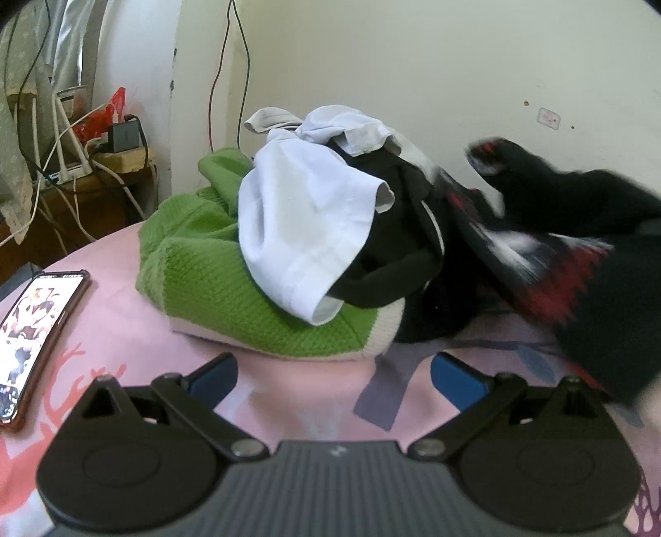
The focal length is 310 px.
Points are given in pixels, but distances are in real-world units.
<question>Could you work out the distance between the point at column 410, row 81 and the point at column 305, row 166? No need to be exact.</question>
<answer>Measured point to point, the point at column 410, row 81 and the point at column 305, row 166 are 31 cm apart.</answer>
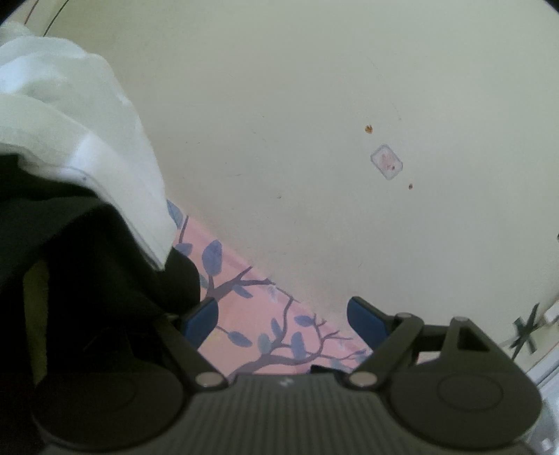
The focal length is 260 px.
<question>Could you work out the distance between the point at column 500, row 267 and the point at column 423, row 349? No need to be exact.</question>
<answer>Measured point to point, the point at column 500, row 267 and the point at column 423, row 349 are 34 cm apart.</answer>
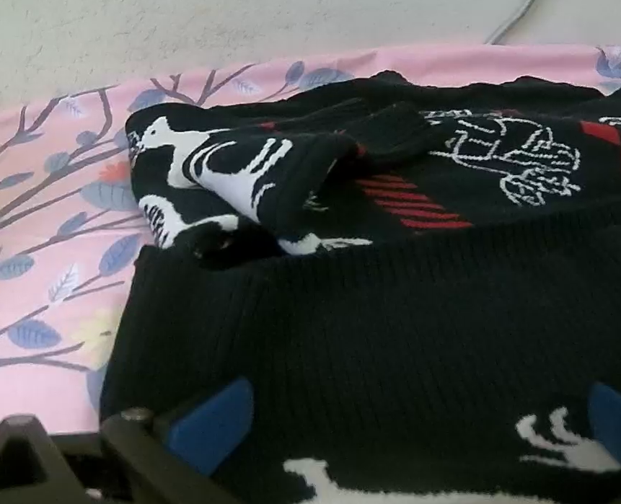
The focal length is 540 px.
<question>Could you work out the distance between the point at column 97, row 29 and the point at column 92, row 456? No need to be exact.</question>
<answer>Measured point to point, the point at column 97, row 29 and the point at column 92, row 456 are 32 cm apart.</answer>
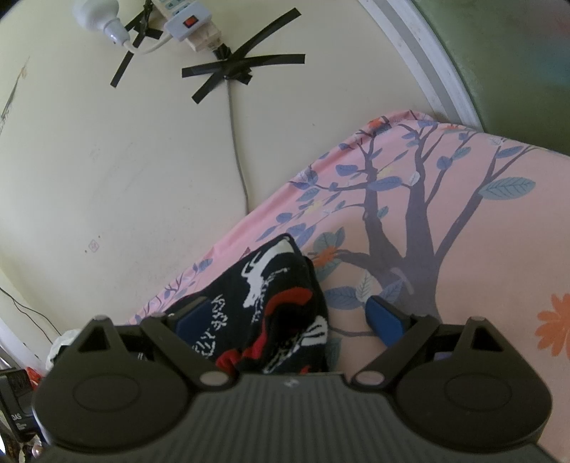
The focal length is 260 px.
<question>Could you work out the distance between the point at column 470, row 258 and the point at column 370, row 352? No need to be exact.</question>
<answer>Measured point to point, the point at column 470, row 258 and the point at column 370, row 352 are 8 cm apart.</answer>
